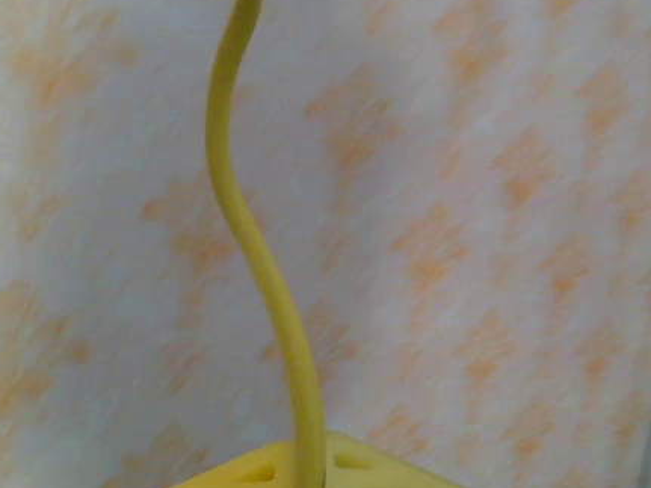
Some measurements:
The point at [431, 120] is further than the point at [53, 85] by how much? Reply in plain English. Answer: The point at [431, 120] sits deeper in the scene than the point at [53, 85], by 115 millimeters.
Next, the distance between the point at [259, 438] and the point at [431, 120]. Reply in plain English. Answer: As the crow flies, the point at [259, 438] to the point at [431, 120] is 194 millimeters.
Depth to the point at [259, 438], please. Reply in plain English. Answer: From where the picture was taken, the point at [259, 438] is about 298 millimeters away.
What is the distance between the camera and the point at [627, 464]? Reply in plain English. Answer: Measured from the camera, the point at [627, 464] is 543 millimeters away.
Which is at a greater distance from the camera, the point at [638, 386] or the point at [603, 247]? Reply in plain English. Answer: Comparing the point at [638, 386] with the point at [603, 247], the object at greater depth is the point at [638, 386].
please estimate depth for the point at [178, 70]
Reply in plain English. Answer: From the look of it, the point at [178, 70] is 245 millimeters from the camera.
